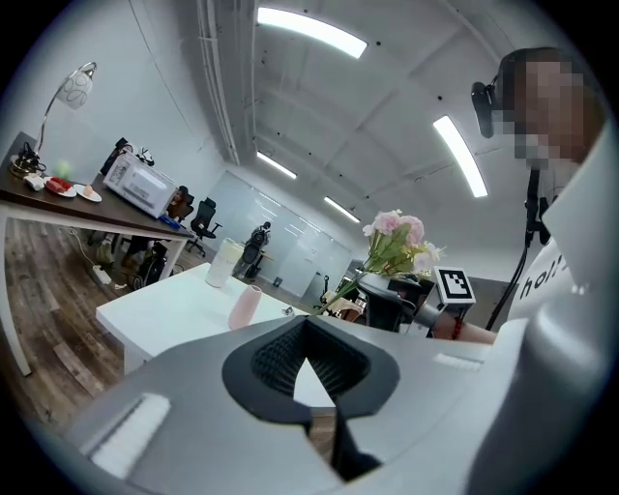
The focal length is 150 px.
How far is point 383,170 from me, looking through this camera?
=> 303 cm
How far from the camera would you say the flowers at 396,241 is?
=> 20 cm
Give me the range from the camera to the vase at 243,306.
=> 34 cm
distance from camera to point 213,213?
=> 314 cm
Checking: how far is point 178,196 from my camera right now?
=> 164 cm
